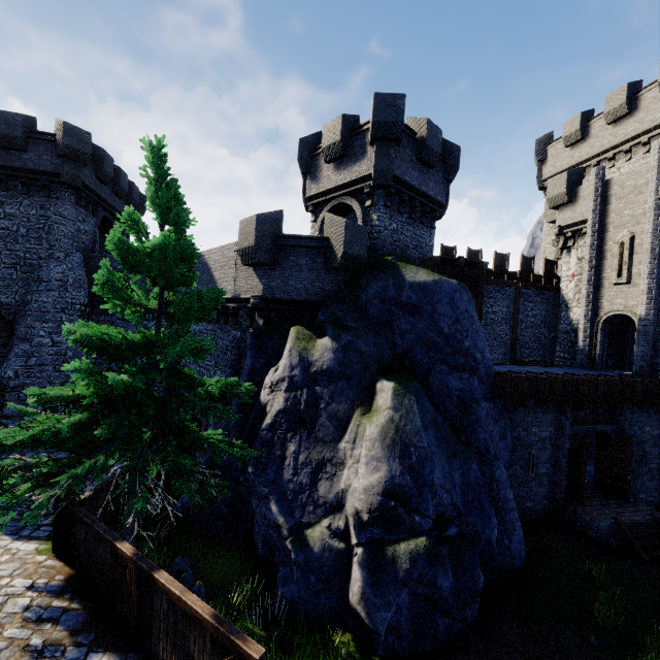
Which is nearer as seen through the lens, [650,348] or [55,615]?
[55,615]

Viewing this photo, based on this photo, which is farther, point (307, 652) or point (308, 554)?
point (308, 554)

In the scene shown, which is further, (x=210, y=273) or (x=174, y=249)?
(x=210, y=273)

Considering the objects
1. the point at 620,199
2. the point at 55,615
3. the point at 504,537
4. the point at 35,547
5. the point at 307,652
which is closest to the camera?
the point at 55,615

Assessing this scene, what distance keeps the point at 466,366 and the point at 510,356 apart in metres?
11.0

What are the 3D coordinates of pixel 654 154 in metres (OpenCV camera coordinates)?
(15.36, -8.33, 15.63)

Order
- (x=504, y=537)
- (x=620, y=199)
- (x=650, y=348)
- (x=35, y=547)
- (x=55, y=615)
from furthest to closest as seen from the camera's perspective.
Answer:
(x=620, y=199), (x=650, y=348), (x=504, y=537), (x=35, y=547), (x=55, y=615)

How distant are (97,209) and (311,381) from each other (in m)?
21.3

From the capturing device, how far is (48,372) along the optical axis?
18078 mm

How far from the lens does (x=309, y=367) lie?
1118 centimetres

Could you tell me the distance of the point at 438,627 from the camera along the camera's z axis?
26.1ft

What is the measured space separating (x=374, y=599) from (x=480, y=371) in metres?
8.11

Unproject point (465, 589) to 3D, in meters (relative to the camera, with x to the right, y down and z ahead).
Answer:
(3.45, 6.60, 8.40)

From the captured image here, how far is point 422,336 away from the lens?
12148 millimetres

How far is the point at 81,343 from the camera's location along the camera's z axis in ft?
25.0

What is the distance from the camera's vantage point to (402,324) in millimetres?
12320

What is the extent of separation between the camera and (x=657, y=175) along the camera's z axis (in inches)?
609

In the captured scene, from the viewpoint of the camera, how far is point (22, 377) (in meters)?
17.8

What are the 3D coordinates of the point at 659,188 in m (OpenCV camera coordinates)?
(15.41, -6.63, 15.43)

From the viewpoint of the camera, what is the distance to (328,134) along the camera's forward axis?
16078mm

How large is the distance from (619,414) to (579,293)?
8.14 m

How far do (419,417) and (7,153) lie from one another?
24696 millimetres

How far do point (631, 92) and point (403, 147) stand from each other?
58.0 ft
